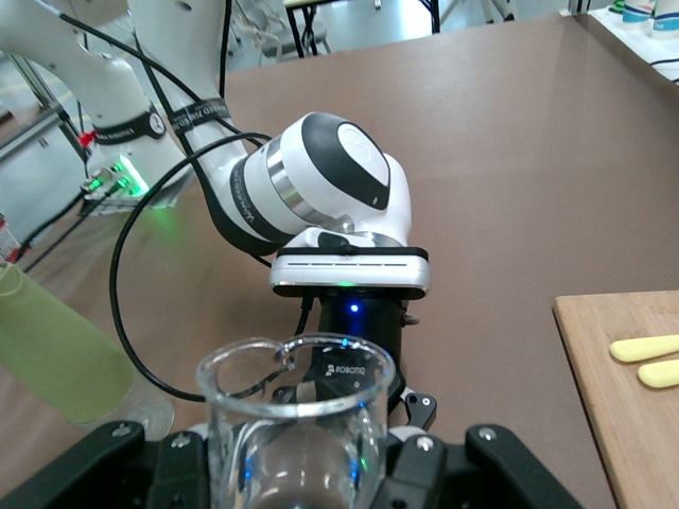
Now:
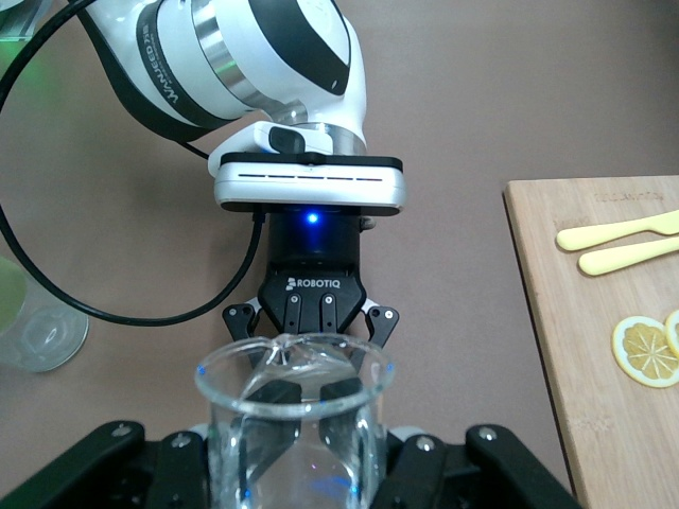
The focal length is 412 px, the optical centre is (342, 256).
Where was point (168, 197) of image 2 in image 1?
[251, 315]
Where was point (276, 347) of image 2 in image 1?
moved
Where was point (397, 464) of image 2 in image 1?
on the gripper
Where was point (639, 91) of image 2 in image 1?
out of view
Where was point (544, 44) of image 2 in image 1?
[586, 180]
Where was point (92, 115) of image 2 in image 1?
[205, 253]
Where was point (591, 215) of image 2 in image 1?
[648, 327]
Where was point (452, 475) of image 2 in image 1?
on the gripper
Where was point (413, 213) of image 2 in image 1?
[463, 328]
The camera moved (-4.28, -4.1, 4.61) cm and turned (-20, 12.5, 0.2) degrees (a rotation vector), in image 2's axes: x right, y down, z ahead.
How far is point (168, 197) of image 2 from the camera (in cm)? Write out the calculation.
In image 1: (251, 315)
Lens distortion: small
Without the rotation = (251, 315) rotated by (20, -12.5, -0.2) degrees = (148, 168)
Shift in y = 168 - 197 = -29 px
Pixels from centre = 168 - 256 = -88 px
Depth = (focal length * move down - pixels from centre * move ahead) / shift = (412 * (-4.1) - (-88) * 4.61) / (-29) = (-1689.2 - (-405.68)) / (-29) = -1283.52 / (-29) = 44.3 cm
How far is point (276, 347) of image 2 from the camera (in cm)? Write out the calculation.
In image 1: it moved, so can't triangulate
Depth by eye ≈ 16.1 cm
